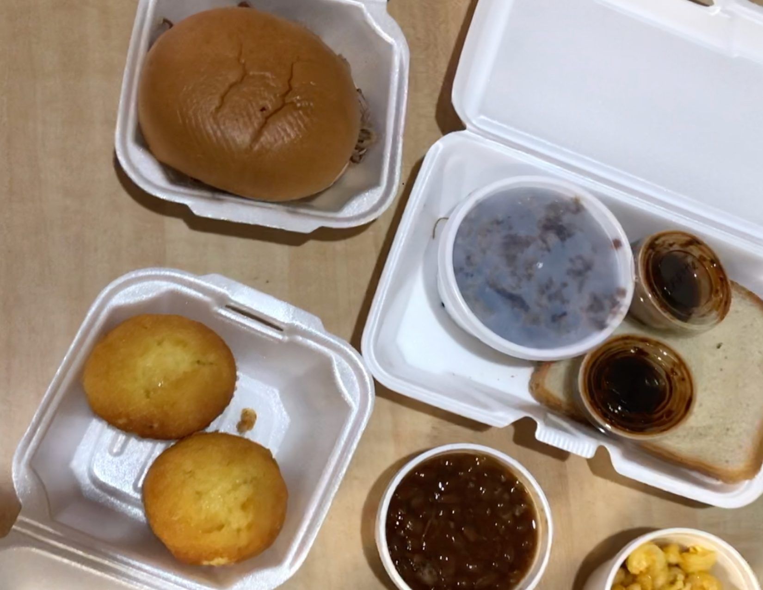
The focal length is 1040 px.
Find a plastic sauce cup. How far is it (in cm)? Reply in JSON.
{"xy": [679, 283], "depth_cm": 55.5}
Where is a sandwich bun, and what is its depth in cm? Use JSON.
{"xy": [249, 104], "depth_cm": 48.9}
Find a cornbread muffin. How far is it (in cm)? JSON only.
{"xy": [160, 377], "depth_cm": 48.5}
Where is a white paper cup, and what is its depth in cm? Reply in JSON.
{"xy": [472, 319], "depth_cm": 53.5}
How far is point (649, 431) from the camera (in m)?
0.54
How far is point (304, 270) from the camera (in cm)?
55.2
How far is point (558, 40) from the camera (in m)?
0.55
